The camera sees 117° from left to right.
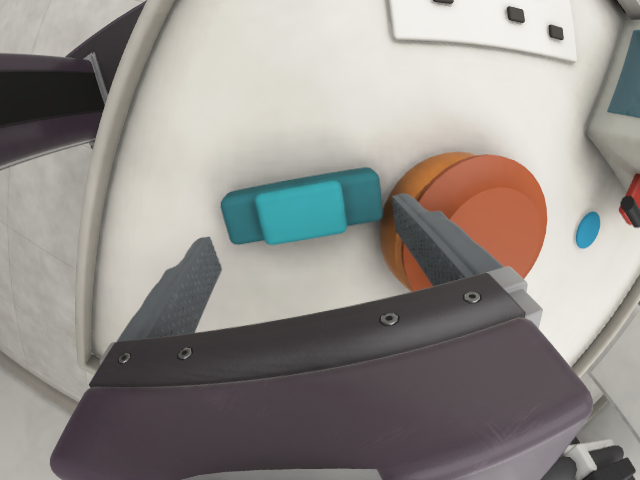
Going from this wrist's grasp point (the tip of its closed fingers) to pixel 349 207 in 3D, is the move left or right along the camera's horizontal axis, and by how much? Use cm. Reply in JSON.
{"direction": "right", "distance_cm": 3.0}

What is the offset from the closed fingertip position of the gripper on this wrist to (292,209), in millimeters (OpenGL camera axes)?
(-7, 15, -9)

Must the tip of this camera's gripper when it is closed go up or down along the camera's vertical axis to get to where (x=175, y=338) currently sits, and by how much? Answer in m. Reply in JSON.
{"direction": "down", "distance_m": 0.030}

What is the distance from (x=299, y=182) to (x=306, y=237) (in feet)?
0.120

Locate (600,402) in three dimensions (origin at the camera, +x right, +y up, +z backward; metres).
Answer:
(2.955, -1.712, -2.023)

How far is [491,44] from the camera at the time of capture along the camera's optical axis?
0.586 ft

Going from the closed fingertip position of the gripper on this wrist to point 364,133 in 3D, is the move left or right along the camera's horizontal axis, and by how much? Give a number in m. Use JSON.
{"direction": "right", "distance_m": 0.042}

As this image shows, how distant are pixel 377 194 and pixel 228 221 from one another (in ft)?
0.335

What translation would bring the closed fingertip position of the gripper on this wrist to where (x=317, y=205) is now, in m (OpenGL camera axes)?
(0.009, 0.018, -0.009)

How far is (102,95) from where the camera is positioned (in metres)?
0.676

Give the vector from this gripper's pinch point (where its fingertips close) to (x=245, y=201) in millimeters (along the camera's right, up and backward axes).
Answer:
(-39, 22, -16)

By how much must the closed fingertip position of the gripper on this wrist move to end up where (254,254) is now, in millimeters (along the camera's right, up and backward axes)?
(-42, -15, -60)

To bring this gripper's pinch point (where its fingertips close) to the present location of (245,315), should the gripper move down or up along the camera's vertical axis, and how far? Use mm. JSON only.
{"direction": "down", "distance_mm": 71}

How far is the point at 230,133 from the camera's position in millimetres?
207

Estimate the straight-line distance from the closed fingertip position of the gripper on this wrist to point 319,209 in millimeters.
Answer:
21

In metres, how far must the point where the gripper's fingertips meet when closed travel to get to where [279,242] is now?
0.025

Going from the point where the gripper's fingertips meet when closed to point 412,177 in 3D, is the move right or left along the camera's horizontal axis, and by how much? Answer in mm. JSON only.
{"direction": "right", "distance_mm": 75}

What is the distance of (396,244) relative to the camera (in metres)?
0.212

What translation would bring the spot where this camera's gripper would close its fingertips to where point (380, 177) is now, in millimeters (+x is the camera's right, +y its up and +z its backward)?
(55, 43, -40)

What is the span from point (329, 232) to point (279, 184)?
1.87 inches
